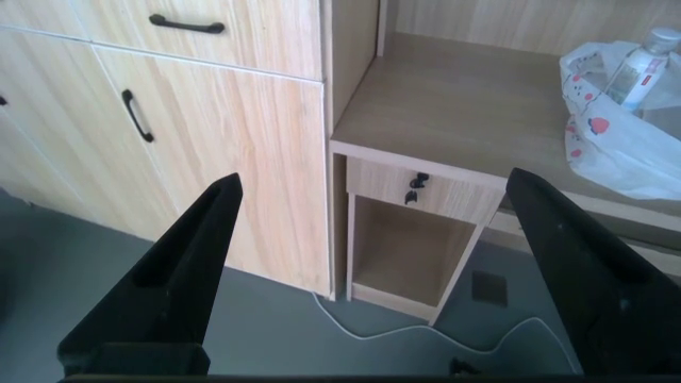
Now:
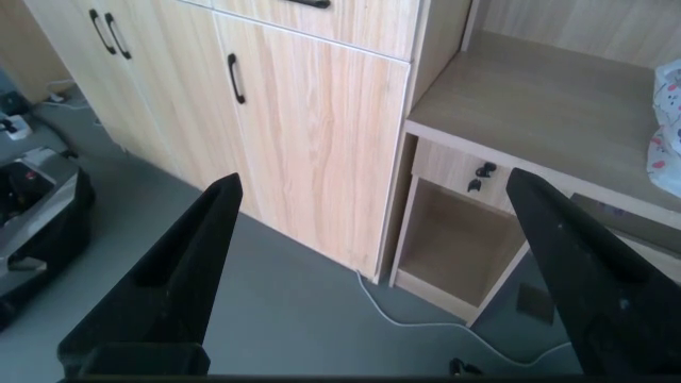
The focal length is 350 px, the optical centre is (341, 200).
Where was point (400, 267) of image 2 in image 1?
[354, 281]
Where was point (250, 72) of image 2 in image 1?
[152, 108]
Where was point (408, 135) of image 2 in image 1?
[335, 155]
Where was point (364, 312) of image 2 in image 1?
[326, 333]
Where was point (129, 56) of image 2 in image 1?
[4, 102]
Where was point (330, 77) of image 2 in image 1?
[241, 104]
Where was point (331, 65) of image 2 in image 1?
[239, 92]
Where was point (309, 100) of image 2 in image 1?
[223, 131]
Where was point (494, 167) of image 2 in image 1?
[426, 177]
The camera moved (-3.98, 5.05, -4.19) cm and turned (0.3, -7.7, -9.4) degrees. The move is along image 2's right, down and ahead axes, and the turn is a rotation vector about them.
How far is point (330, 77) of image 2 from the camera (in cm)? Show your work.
Same point in image 1: (241, 104)
Lens distortion: small
With the camera's turn undone = (241, 104) rotated by (-0.3, 7.7, 9.4) degrees = (306, 98)
Shift in x = 306 - 330 = -24 px
Pixels from centre = 306 - 341 = -35 px
Depth = (focal length * move right - pixels from centre * move ahead) / shift = (350 * (-3.98) - (-35) * (-4.19)) / (-24) = (-1393 - 146.65) / (-24) = -1539.65 / (-24) = 64.2 cm
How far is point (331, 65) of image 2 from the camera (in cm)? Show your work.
Same point in image 1: (239, 92)
Lens distortion: small
With the camera's turn undone = (239, 92) rotated by (-0.3, 7.7, 9.4) degrees = (306, 86)
Shift in x = 306 - 331 = -25 px
Pixels from centre = 306 - 341 = -35 px
Depth = (focal length * move right - pixels from centre * move ahead) / shift = (350 * (-3.98) - (-35) * (-4.19)) / (-25) = (-1393 - 146.65) / (-25) = -1539.65 / (-25) = 61.6 cm
